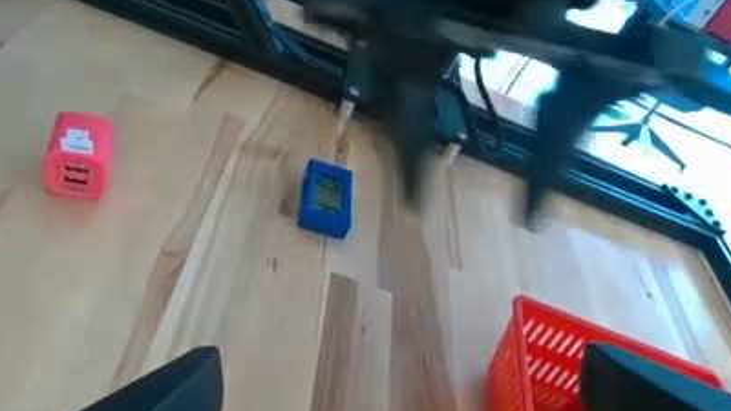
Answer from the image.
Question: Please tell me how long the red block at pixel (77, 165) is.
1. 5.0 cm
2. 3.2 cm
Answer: 1.

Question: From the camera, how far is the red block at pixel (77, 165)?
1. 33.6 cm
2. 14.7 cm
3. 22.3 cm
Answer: 1.

